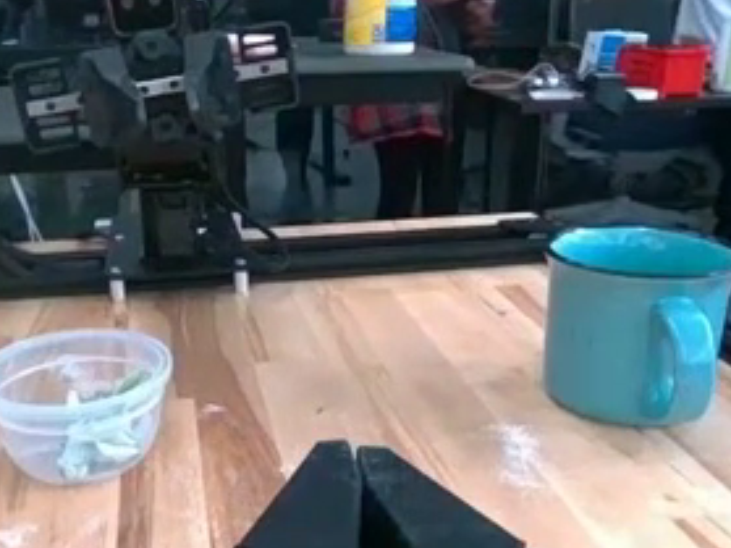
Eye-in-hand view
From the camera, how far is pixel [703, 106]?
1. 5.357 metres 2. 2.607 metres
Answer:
2. 2.607 metres
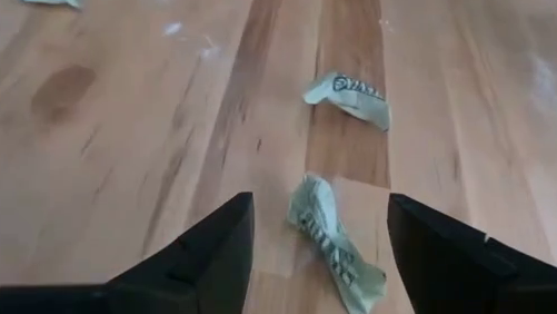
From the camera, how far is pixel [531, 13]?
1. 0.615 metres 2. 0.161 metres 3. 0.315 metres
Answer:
3. 0.315 metres
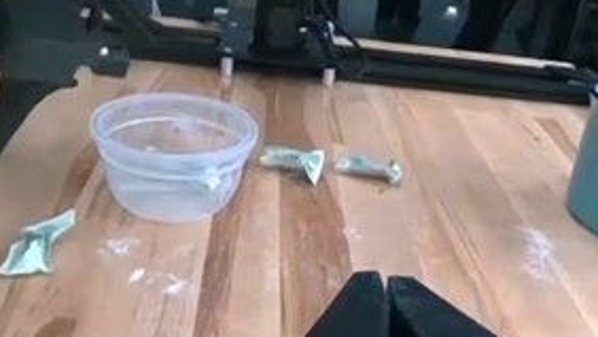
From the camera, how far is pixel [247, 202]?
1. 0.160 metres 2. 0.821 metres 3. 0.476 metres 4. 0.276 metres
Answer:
3. 0.476 metres
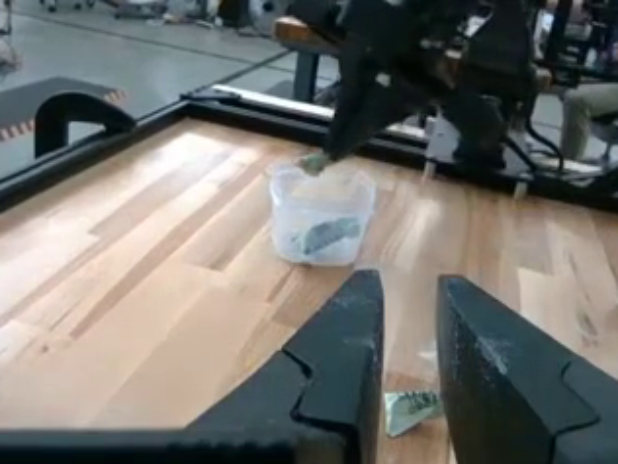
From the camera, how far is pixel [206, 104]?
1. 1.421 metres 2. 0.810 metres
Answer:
2. 0.810 metres
